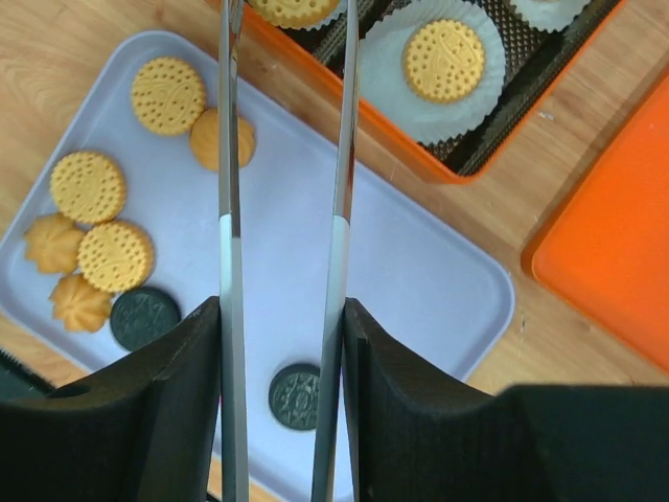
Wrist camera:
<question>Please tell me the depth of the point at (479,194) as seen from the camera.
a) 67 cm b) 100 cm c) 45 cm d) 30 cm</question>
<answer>d) 30 cm</answer>
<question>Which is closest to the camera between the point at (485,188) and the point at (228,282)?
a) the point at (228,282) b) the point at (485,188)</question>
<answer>a) the point at (228,282)</answer>
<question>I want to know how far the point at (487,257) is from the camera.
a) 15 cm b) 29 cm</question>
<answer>b) 29 cm</answer>
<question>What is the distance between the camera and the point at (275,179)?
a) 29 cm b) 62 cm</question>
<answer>a) 29 cm</answer>
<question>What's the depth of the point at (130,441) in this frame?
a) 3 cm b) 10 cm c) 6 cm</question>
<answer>c) 6 cm</answer>
